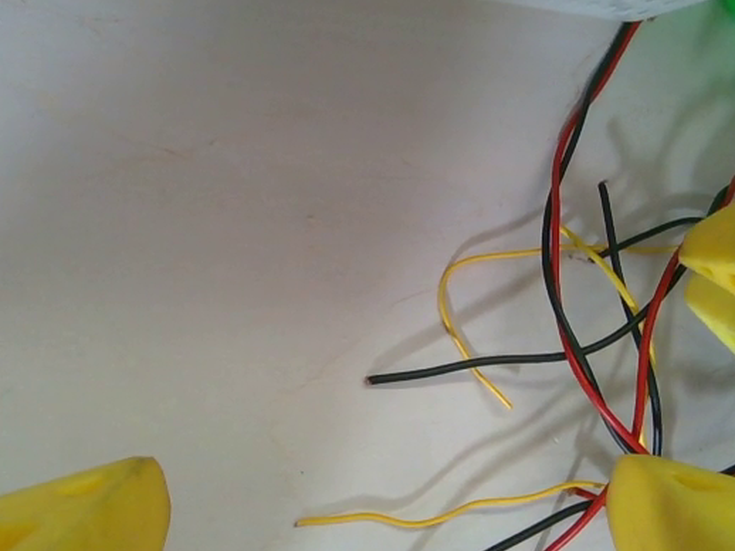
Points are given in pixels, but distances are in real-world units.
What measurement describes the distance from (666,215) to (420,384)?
153 millimetres

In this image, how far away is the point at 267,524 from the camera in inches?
7.29

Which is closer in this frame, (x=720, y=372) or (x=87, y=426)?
(x=87, y=426)

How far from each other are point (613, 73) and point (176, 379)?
0.24 meters

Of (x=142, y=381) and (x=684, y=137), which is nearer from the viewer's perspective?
(x=142, y=381)

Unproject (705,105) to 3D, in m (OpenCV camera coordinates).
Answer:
(0.176, -0.088, 0.285)

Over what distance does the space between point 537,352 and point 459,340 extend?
0.122ft

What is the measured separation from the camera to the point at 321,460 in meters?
0.19

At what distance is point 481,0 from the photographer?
24.2 centimetres

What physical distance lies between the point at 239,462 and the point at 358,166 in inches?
4.47

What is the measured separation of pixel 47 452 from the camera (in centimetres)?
16.6

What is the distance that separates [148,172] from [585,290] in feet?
0.60

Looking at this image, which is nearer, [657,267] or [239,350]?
[239,350]

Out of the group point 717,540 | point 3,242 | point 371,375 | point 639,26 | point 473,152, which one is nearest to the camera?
point 717,540

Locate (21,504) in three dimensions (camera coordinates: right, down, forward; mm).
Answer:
(-47, 31, 75)

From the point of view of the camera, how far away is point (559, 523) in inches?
8.83

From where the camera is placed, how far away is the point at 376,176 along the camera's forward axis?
0.21 metres

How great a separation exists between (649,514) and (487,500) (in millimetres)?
142

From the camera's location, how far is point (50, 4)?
182 mm

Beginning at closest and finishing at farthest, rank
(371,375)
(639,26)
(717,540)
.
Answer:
(717,540) → (371,375) → (639,26)

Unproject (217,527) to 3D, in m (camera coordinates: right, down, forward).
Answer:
(-0.048, 0.081, 0.180)

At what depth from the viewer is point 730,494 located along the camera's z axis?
0.07 meters

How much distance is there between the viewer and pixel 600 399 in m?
0.23
